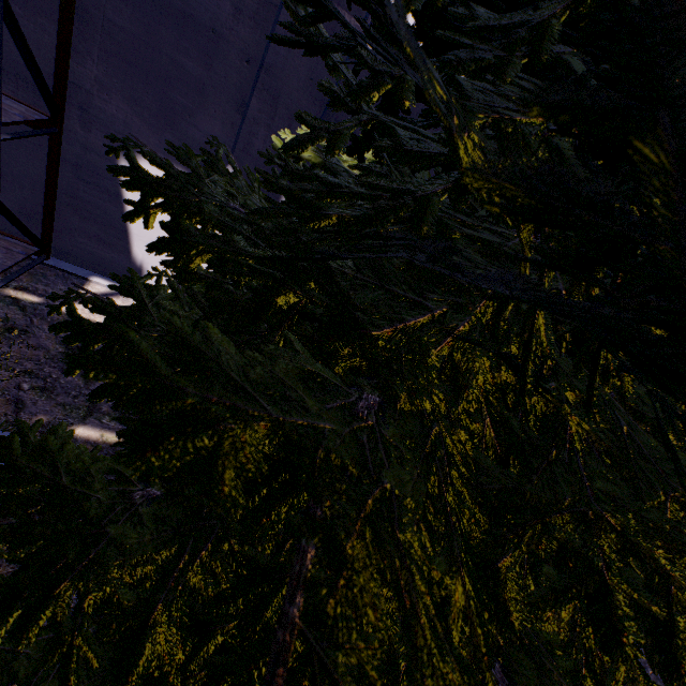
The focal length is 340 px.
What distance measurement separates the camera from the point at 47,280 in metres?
5.42

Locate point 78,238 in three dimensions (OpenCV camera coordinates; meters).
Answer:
(-4.34, -1.72, 5.63)

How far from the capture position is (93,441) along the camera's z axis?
3.96m

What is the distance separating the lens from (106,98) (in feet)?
15.2

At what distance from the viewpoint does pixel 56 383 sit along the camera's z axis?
425cm

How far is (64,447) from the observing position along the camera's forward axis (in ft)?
5.28

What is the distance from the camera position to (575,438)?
1417 mm

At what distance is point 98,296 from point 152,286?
455 millimetres

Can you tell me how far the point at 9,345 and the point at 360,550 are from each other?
569cm

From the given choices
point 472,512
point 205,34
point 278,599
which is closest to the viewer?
point 472,512

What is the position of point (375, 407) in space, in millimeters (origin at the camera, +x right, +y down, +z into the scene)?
(84, 166, 880)

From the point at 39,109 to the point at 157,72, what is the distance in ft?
5.45

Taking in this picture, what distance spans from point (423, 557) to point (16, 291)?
21.7 feet

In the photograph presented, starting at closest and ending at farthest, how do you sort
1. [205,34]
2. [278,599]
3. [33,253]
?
[278,599], [205,34], [33,253]

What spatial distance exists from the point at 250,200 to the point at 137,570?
87.9 inches

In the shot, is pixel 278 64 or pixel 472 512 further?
pixel 278 64

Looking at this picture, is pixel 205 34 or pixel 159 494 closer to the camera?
pixel 159 494

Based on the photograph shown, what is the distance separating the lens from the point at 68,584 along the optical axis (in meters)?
1.17

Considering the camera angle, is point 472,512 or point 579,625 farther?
point 579,625

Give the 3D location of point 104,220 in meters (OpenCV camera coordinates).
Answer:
(-3.83, -1.97, 5.51)

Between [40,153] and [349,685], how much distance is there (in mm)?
7011

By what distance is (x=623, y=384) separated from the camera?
275 cm

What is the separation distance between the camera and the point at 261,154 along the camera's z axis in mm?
2586
